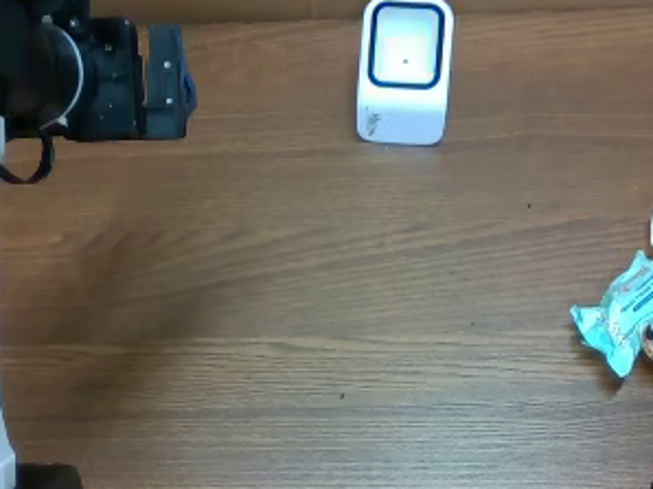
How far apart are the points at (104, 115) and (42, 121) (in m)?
0.04
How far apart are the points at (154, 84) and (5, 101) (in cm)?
15.1
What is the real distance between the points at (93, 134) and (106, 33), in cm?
5.8
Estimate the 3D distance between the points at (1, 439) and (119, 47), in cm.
24.3
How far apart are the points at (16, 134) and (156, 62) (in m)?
0.09
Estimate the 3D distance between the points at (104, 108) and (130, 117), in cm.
1.7
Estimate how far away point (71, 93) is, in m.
0.56
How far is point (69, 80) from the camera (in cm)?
54.7
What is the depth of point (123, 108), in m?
0.58
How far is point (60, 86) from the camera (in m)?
0.54
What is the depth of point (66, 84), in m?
0.55
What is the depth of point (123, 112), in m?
0.58
